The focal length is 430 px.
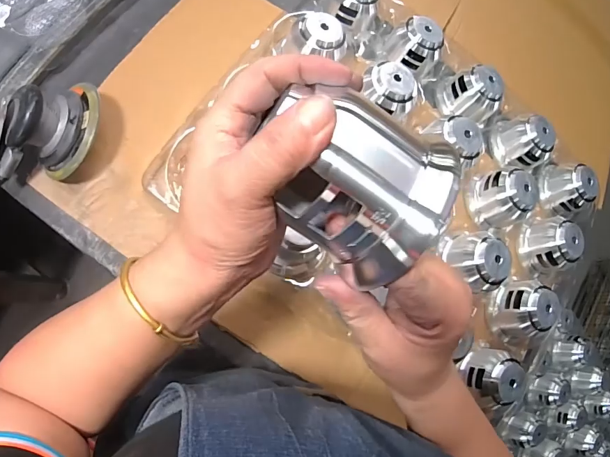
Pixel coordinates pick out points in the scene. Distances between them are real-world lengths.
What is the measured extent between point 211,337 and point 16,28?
1.671 ft

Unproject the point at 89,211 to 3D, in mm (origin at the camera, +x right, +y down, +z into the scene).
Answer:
(-253, -23, 466)

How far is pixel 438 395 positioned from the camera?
245 millimetres

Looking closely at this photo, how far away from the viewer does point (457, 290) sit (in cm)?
21.3

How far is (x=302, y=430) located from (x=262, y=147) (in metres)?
0.147

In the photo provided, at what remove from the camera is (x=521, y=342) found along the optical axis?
22.46 inches

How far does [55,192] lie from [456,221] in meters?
0.524

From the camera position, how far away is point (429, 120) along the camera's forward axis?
568 millimetres

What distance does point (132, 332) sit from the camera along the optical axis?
0.707 ft

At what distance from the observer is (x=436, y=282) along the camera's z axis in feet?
0.677

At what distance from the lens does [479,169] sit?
585 millimetres

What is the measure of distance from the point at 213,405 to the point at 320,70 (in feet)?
0.582

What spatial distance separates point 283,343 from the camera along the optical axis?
1.586 feet

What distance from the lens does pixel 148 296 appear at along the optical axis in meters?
0.210

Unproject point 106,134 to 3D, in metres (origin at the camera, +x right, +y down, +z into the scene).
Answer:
(-0.242, -0.121, 0.488)

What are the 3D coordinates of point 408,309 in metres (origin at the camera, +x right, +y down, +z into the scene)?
(0.052, 0.039, 0.208)
